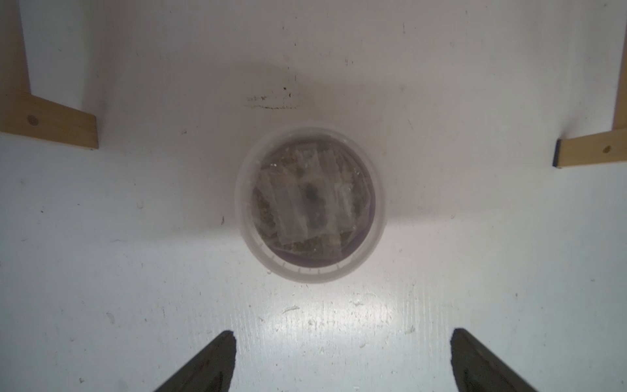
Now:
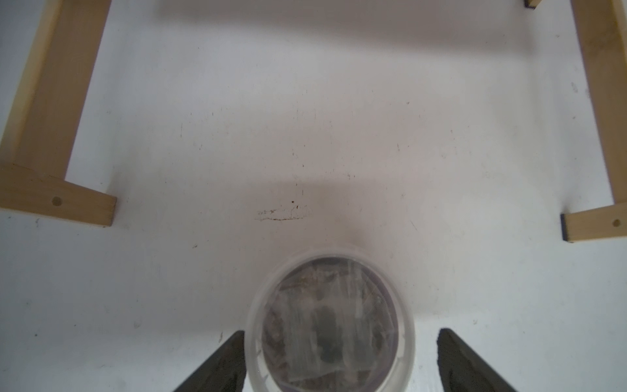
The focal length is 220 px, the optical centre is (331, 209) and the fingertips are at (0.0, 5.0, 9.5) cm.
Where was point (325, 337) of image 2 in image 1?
[309, 208]
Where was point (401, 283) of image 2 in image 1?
[390, 176]
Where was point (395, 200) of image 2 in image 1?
[393, 95]
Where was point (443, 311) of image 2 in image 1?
[426, 207]
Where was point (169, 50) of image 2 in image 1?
out of view
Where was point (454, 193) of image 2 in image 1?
[455, 98]
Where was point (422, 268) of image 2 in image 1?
[412, 168]
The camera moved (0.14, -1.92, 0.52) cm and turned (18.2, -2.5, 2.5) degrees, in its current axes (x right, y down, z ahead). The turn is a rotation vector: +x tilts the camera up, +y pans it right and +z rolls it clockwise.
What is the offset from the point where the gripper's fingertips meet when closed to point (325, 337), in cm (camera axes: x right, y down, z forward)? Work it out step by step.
In image 1: (309, 208)
Lens distortion: small, but non-square pixels can throw off triangulation
Estimated depth ≈ 9.8 cm
Right of the camera ≈ -0.3 cm
Down from the camera ≈ 5.3 cm
Offset = (right, down, depth) - fingertips = (-0.3, 5.3, 9.8) - (0.0, 5.0, 9.5) = (-0.3, 0.3, 0.3) cm
Is that point where the fingertips would close? yes
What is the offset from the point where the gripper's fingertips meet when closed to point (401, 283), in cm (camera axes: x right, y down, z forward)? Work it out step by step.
In image 1: (390, 176)
Lens distortion: small, but non-square pixels can throw off triangulation
Estimated depth ≈ 14.8 cm
Right of the camera ≈ 4.7 cm
Down from the camera ≈ 4.6 cm
Offset = (right, down, depth) - fingertips = (4.7, 4.6, 14.8) - (0.0, 5.0, 9.5) = (4.7, -0.4, 5.3) cm
Is that point where the fingertips would close? no
